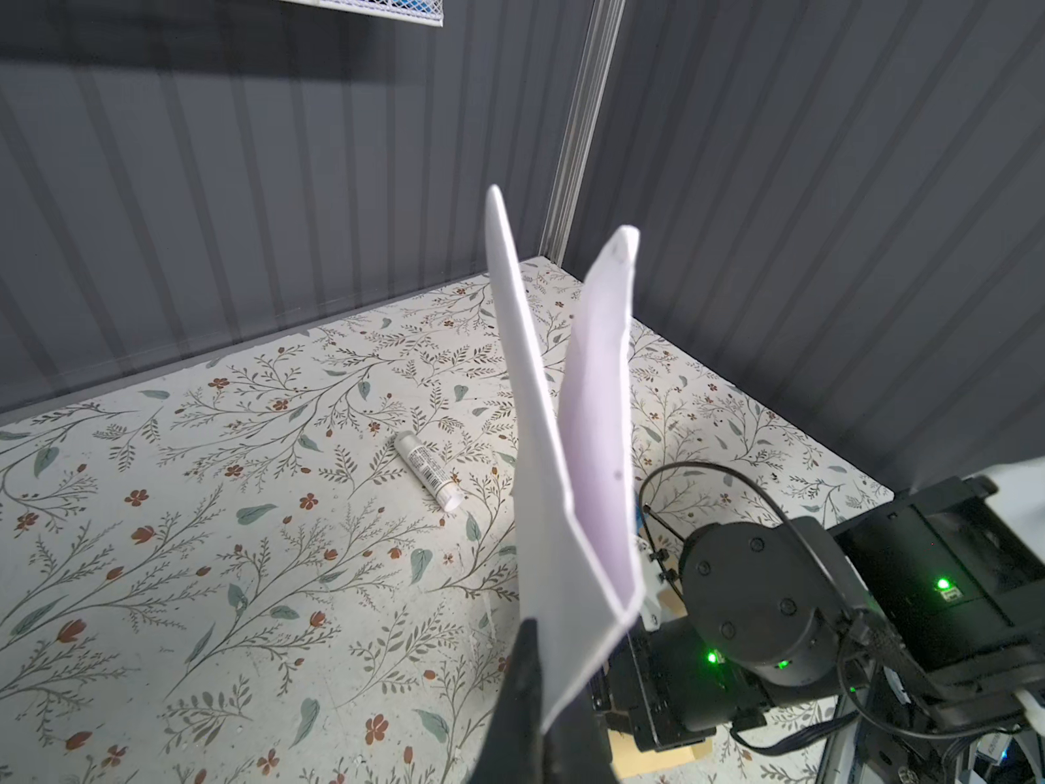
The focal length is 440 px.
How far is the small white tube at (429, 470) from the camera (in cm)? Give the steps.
Actual span ≈ 10.3 cm
Opposite edges: (398, 432), (457, 505)
Span in the image = √((457 - 398)² + (505 - 432)²) = 94 px
Distance = focal length · actual span / span in the image = 440 · 10.3 / 94 = 48.2 cm
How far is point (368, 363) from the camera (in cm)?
58.3
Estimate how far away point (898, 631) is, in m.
0.224
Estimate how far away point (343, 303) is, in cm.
66.9
